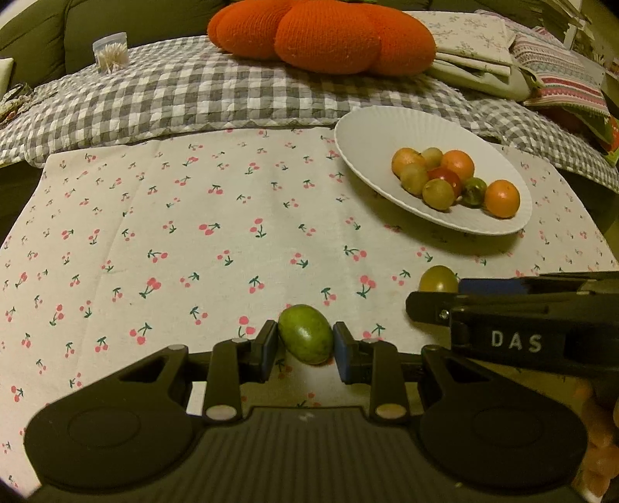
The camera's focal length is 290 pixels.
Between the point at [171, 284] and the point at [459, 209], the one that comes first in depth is the point at [171, 284].
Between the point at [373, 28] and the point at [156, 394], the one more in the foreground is the point at [156, 394].
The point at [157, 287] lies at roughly 183 mm from the camera.
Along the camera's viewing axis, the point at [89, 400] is 52 mm out.
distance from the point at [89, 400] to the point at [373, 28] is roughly 412 mm
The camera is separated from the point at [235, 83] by 299 mm.
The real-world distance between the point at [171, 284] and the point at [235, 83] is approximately 260 mm.
